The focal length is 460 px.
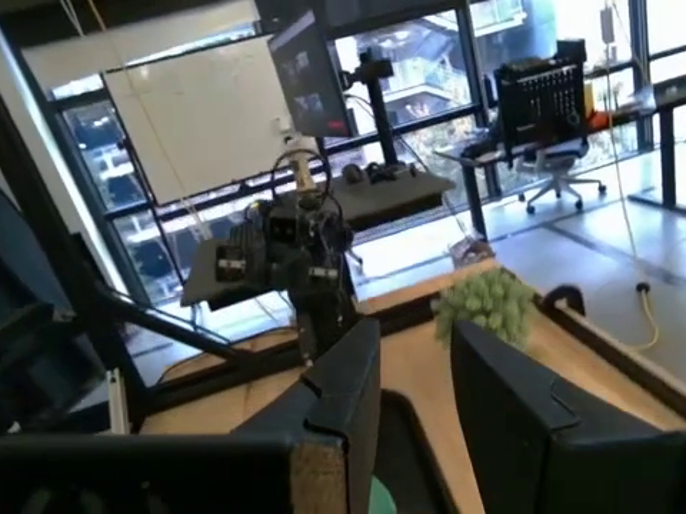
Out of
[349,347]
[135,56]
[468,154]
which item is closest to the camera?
[349,347]

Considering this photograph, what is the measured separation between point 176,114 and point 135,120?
25.5 cm

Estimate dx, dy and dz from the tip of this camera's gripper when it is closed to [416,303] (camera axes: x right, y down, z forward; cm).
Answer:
(13.2, 7.5, 82.5)

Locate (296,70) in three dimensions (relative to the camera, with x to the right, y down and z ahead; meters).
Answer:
(-0.139, -0.567, 1.426)

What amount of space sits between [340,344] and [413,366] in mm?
703

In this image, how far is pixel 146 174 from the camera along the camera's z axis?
3.133 m

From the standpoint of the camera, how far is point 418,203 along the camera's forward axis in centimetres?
124.1

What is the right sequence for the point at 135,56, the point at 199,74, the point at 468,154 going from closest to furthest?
the point at 468,154, the point at 199,74, the point at 135,56

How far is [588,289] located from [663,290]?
0.349 m

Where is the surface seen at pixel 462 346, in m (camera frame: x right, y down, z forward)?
(0.024, 0.018, 0.092)

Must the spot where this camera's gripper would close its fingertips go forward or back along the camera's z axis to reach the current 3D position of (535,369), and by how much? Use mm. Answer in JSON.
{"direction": "back", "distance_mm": 32}

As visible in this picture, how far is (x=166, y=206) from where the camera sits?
3.302m

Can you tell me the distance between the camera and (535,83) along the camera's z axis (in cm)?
222.6

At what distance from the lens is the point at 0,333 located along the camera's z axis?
2.919 feet

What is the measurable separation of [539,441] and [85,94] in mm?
3885

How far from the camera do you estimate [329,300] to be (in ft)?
2.732

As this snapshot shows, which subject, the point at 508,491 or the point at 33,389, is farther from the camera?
the point at 33,389

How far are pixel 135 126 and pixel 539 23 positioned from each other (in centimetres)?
303.6

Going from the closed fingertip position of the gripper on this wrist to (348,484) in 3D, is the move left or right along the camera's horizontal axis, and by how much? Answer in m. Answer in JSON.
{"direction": "left", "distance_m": 0.018}

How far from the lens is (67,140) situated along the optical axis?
3377 millimetres

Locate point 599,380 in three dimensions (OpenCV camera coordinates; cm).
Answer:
(34.9, 16.8, 60.5)

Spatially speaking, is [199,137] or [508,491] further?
[199,137]

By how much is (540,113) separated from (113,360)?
87.12 inches

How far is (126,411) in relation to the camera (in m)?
0.809

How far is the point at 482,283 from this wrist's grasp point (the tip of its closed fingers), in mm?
588

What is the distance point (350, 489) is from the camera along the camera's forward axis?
0.060 metres

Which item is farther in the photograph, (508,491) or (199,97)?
(199,97)
